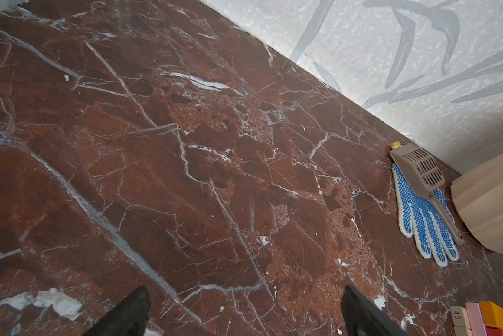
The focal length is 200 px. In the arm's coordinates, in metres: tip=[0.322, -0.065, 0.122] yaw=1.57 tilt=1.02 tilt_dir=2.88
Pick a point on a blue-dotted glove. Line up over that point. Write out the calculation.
Blue-dotted glove: pixel (418, 215)
Going straight down, the gripper lands at: (195, 300)
Error right in the image ≈ 0.377 m
Error up in the image ≈ 0.121 m
Image right, in the arm's axes = (cos(yaw), sin(yaw)) = (cos(1.57), sin(1.57)) = (0.001, 1.000)
Image up, in the arm's axes = (-sin(yaw), cos(yaw)) = (-1.000, 0.001)
Move = error right × image right + error up × image up = 0.377 × (0.001, 1.000) + 0.121 × (-1.000, 0.001) = (-0.121, 0.377) m
New position = tip + move = (0.322, -0.065) + (-0.121, 0.377) = (0.201, 0.312) m
Length of the move = √((-0.121)² + 0.377²) = 0.396 m
Lined up before moving (within 0.02 m)? 0.396 ≥ 0.02, so no
